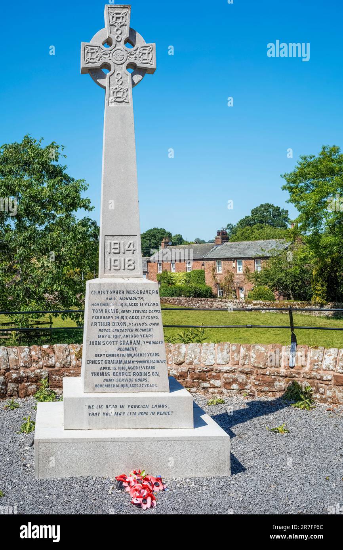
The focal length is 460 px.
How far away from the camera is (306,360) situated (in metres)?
7.08

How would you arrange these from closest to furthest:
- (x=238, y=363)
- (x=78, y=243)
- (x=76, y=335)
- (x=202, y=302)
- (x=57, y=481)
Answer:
(x=57, y=481)
(x=238, y=363)
(x=78, y=243)
(x=76, y=335)
(x=202, y=302)

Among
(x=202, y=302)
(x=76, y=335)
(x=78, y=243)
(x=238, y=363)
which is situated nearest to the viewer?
(x=238, y=363)

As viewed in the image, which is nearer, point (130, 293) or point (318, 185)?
point (130, 293)

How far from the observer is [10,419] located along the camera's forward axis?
6.18m

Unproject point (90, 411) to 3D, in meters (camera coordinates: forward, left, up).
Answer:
(4.71, 0.83, -1.41)

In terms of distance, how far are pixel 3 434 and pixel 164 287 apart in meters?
39.3

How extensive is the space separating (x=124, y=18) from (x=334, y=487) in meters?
5.54

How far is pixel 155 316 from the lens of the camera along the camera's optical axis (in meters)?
4.99

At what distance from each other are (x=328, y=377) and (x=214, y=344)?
6.16 feet

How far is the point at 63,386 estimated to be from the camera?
521 cm

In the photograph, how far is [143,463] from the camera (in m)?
4.53

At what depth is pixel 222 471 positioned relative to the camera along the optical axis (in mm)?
4613

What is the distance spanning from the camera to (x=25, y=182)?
15414mm

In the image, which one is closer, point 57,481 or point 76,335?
point 57,481

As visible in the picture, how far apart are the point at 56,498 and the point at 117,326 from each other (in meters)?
1.75

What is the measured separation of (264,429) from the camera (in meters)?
5.95

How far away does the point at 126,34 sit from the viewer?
5355 millimetres

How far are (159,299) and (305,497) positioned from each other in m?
2.41

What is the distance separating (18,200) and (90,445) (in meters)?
13.1

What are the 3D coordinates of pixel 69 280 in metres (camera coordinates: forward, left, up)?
(14.73, 3.30, -0.17)

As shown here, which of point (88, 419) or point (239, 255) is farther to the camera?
point (239, 255)

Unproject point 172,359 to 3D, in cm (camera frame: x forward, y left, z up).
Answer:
(755, -1, -141)
